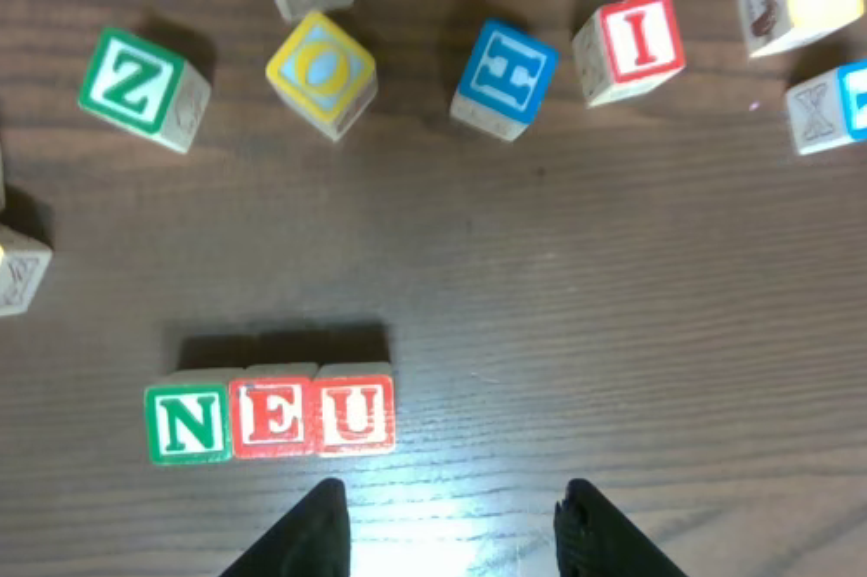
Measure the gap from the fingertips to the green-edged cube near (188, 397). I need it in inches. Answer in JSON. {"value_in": 5.7}
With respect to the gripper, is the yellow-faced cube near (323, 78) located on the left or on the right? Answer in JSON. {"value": "left"}
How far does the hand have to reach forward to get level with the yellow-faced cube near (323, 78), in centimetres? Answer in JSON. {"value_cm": 14.7}
